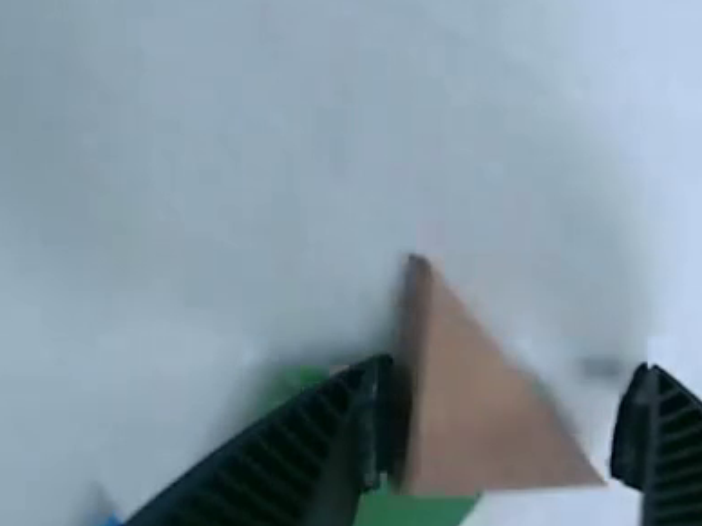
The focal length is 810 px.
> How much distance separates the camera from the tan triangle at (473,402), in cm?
12.5 cm
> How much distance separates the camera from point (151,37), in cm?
11.1 cm
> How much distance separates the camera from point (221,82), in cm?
11.2 cm
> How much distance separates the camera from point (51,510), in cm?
14.6 cm
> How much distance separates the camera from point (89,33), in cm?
11.1 cm
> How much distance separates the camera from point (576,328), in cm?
12.5 cm
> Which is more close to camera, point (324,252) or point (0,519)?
Point (324,252)
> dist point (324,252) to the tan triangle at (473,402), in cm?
3.2 cm
